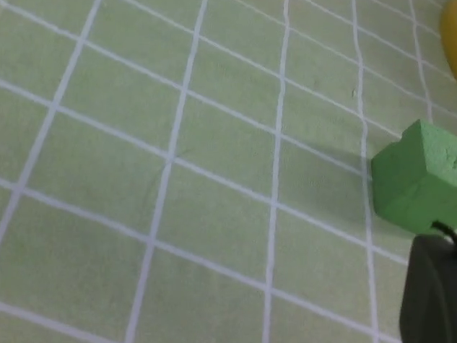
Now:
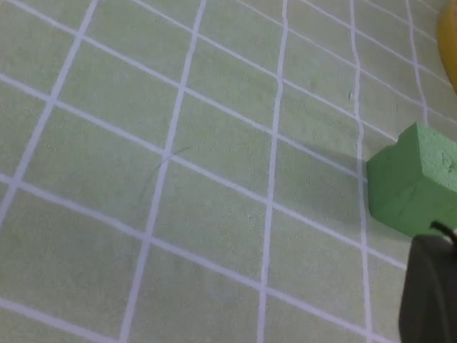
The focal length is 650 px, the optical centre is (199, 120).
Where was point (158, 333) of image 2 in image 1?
[163, 335]
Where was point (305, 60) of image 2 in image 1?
[307, 59]
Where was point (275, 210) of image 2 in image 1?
[279, 210]
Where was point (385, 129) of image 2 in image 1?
[389, 126]
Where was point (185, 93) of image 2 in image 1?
[188, 95]
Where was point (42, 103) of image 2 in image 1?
[45, 109]
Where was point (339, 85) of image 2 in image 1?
[342, 83]
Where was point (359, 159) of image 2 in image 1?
[363, 157]
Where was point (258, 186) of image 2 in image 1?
[262, 187]
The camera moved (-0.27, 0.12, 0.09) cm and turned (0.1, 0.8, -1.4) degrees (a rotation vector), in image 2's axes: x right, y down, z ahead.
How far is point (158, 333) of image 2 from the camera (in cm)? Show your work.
Match in image 1: (163, 335)
Lens distortion: small
Without the rotation = (163, 335) rotated by (-0.1, -0.8, 1.4) degrees = (149, 335)
Disparity in x = 149 − 158 = -9 px, too small to triangulate
Depth by eye ≈ 20.3 cm
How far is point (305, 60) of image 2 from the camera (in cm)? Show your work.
Match in image 1: (307, 59)
Lens distortion: small
Without the rotation = (307, 59) rotated by (-0.1, -0.8, 1.4) degrees = (299, 63)
Disparity in x = 299 − 305 = -6 px, too small to triangulate
Depth by eye ≈ 33.8 cm
